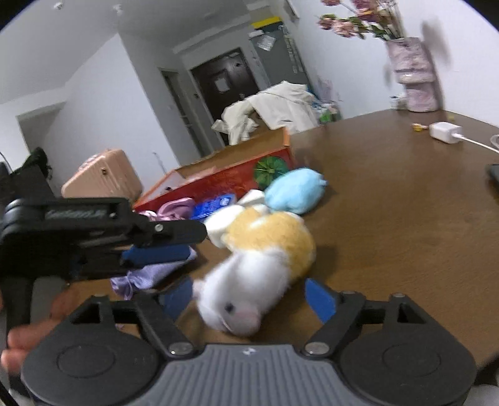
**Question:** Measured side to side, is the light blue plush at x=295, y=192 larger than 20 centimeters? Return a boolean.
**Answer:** false

